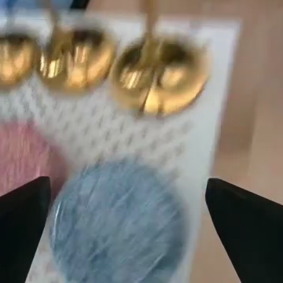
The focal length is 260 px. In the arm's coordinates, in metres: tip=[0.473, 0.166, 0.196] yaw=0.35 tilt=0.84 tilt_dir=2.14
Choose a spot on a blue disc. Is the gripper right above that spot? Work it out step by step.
Blue disc: at (117, 216)
Where the gripper would land: (129, 191)
Gap right in the image ≈ -0.005 m
Gap up in the image ≈ -0.011 m
Image right, in the arm's axes = (cos(yaw), sin(yaw)) = (cos(0.35), sin(0.35)) = (0.939, 0.343)
Image up, in the arm's axes = (-sin(yaw), cos(yaw)) = (-0.343, 0.939)
Move = gap right × image right + gap up × image up = -0.005 × (0.939, 0.343) + (-0.011) × (-0.343, 0.939) = (-0.001, -0.012) m
Goal = tip + move = (0.473, 0.166) + (-0.001, -0.012) = (0.472, 0.154) m
Length of the move = √((-0.001)² + (-0.012)²) = 0.012 m
Lined up (within 0.02 m)? 0.012 < 0.02, so yes
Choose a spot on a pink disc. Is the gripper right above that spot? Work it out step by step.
Pink disc: at (3, 160)
Where the gripper would land: (129, 191)
Gap right in the image ≈ -0.066 m
Gap up in the image ≈ 0.021 m
Image right, in the arm's axes = (cos(yaw), sin(yaw)) = (cos(0.35), sin(0.35)) = (0.939, 0.343)
Image up, in the arm's axes = (-sin(yaw), cos(yaw)) = (-0.343, 0.939)
Move = gap right × image right + gap up × image up = -0.066 × (0.939, 0.343) + 0.021 × (-0.343, 0.939) = (-0.069, -0.003) m
Goal = tip + move = (0.473, 0.166) + (-0.069, -0.003) = (0.404, 0.163) m
Length of the move = √((-0.069)² + (-0.003)²) = 0.069 m
Lined up (within 0.02 m)? 0.069 ≥ 0.02, so no
